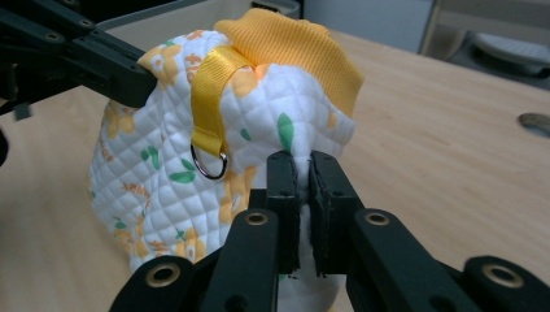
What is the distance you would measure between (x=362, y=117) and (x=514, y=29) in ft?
2.76

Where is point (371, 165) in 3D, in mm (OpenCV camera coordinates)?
(102, 9, 293)

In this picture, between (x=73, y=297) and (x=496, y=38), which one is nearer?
(x=73, y=297)

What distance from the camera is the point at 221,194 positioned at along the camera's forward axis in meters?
0.14

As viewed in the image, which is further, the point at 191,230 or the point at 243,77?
the point at 191,230

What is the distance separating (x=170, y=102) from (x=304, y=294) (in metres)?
0.11

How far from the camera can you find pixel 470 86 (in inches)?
15.19

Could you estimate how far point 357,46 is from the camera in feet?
1.64

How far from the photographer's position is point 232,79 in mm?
114

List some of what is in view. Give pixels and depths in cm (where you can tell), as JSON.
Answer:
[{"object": "quilted fabric", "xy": [305, 124], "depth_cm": 11.0}, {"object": "metal ring", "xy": [209, 161]}]

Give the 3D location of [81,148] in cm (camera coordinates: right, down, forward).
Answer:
(-23.9, -1.0, 34.6)

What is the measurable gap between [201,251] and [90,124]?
1.093 ft

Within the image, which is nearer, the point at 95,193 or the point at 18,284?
the point at 95,193

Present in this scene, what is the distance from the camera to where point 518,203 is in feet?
0.82

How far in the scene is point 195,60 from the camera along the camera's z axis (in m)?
0.13

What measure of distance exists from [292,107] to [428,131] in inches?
10.85

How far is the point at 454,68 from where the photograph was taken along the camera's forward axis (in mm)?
425

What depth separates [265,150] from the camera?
12.0cm
